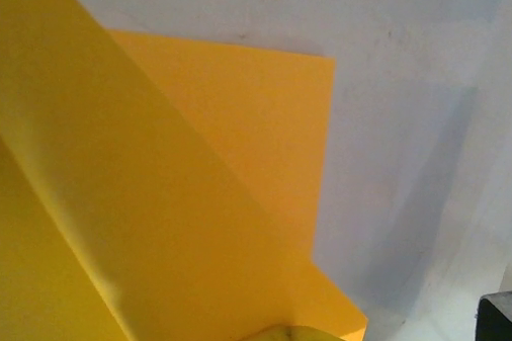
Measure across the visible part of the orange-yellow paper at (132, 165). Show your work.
True size ≈ 2.7 cm
Opposite edges: (52, 219), (191, 126)
Apparent size = √((191 - 52)² + (219 - 126)²) = 167 px
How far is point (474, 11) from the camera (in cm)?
18.2
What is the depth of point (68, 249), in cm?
6.1
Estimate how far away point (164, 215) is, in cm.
6.8
